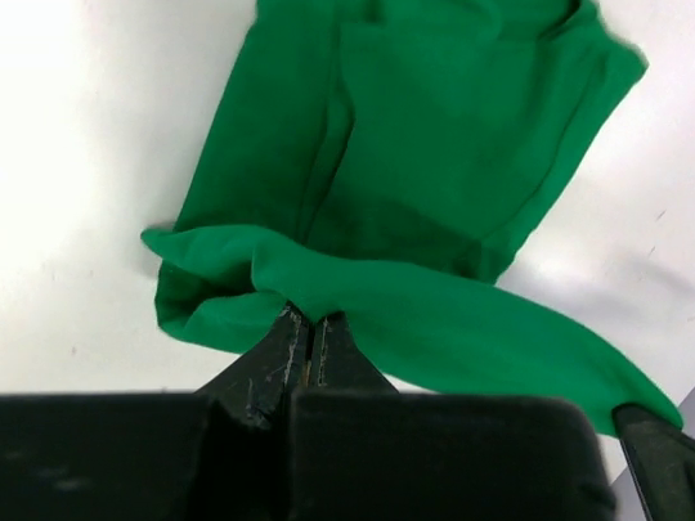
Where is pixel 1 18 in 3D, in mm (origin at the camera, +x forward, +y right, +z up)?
(196, -138, 97)

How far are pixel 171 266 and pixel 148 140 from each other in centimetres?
6.7

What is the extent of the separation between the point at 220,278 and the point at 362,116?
11.6 cm

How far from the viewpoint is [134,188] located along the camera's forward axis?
24.8 centimetres

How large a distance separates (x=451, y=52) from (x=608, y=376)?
0.610 feet

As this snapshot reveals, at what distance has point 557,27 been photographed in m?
0.294

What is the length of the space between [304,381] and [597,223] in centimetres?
37.5

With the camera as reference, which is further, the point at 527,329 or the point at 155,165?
the point at 155,165

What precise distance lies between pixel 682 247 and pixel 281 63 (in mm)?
414

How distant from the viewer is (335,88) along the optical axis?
266mm

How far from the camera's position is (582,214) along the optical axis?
1.270 ft

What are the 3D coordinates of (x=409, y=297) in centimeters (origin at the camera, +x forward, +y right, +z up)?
(18.4, 2.2, -1.3)

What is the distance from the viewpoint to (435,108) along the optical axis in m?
0.290

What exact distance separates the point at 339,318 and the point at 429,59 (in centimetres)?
19.6

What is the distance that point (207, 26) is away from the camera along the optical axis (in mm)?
227

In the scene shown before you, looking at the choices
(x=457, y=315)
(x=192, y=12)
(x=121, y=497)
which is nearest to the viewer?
(x=121, y=497)

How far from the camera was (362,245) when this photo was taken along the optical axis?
0.311 metres

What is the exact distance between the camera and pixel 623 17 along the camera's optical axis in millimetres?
315

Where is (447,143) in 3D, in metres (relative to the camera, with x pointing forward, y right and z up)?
(0.303, 0.059, 0.070)

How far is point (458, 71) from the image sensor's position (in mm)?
284

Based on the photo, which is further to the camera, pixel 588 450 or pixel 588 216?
pixel 588 216

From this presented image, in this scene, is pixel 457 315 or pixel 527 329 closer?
pixel 457 315

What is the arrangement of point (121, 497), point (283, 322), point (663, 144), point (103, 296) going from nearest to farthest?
point (121, 497), point (283, 322), point (103, 296), point (663, 144)
